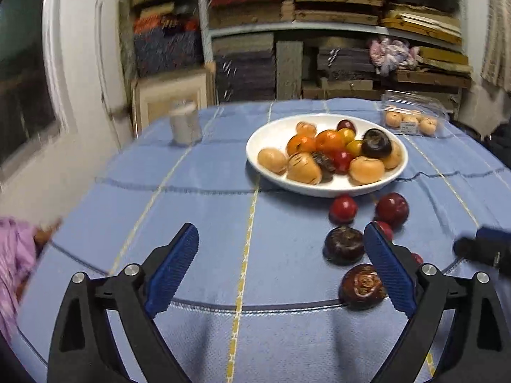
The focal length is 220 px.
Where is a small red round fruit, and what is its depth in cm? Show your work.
Pixel: (343, 208)
Edges: (330, 204), (355, 217)
Apparent size = √((355 − 330)² + (217 − 204)²) = 28 px
Physical size ≈ 3.1 cm
Distance = focal length × physical size ÷ apparent size = 220 × 3.1 ÷ 28 = 24.4 cm
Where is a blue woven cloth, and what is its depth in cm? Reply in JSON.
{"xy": [196, 206], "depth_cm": 27.2}
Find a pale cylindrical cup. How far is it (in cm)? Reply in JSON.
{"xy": [183, 125], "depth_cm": 40.8}
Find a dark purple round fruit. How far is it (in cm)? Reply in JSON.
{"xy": [343, 244], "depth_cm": 18.7}
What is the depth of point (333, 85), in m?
1.311
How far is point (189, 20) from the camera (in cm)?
129.2
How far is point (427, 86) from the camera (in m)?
1.193
